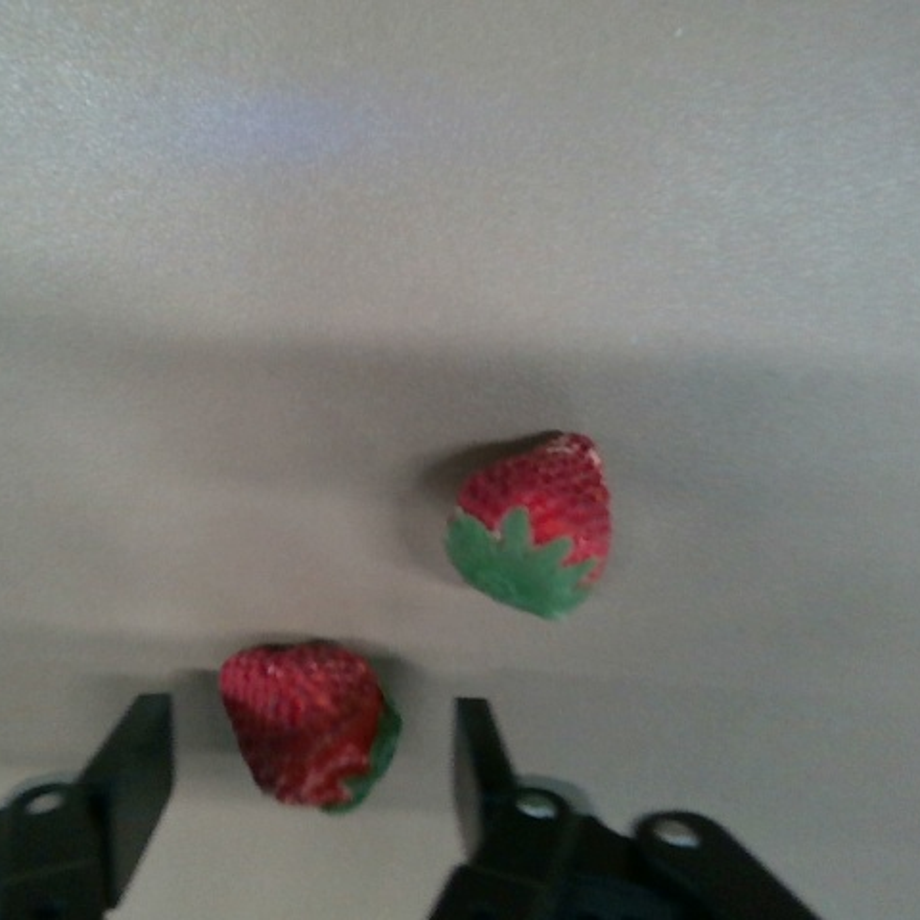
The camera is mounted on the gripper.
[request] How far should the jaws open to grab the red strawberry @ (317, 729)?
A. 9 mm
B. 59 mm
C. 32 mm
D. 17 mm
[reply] C.
